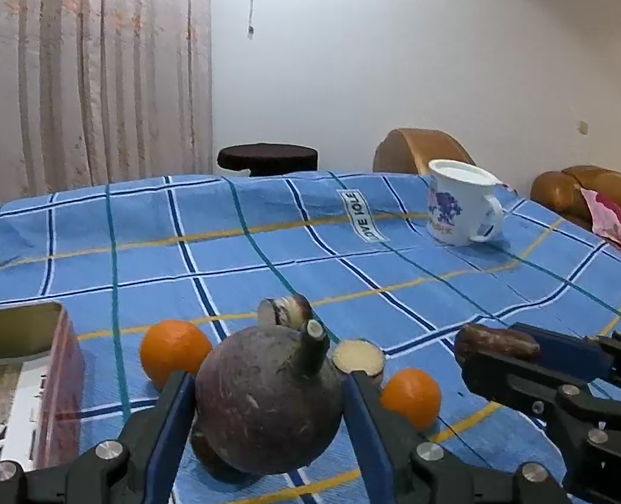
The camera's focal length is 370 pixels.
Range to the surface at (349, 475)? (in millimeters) 163 millimeters
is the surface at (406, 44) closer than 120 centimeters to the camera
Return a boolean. false
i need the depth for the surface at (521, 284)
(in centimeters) 37.8 centimeters
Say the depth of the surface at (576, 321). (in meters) 0.313 meters
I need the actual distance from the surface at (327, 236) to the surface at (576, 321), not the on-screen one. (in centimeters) 31.1 centimeters
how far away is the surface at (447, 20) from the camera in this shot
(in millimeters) 2127 millimeters
